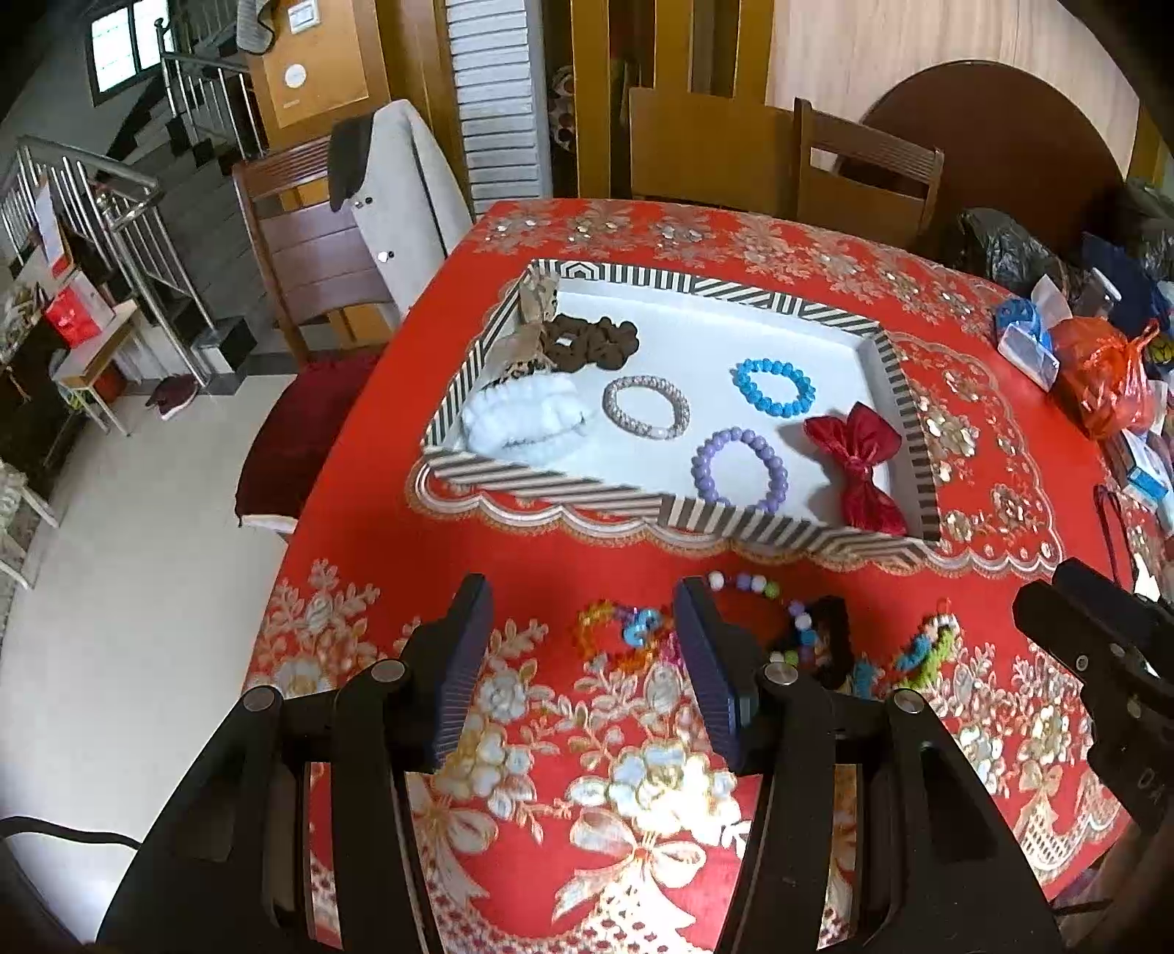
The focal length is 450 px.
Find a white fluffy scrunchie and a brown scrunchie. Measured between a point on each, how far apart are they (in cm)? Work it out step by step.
White fluffy scrunchie: pixel (536, 419), depth ≈ 26.9 cm
Brown scrunchie: pixel (605, 346), depth ≈ 32.4 cm
Gap in the image plane ≈ 7.7 cm
Depth gap = 32.4 - 26.9 = 5.5 cm
Distance = √(gap in the image plane² + depth gap²) = √(7.7² + 5.5²) = 9.5 cm
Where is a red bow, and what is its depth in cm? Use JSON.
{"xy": [862, 442], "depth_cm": 27.1}
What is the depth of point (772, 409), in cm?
30.7
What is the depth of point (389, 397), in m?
0.335
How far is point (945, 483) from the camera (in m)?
0.276
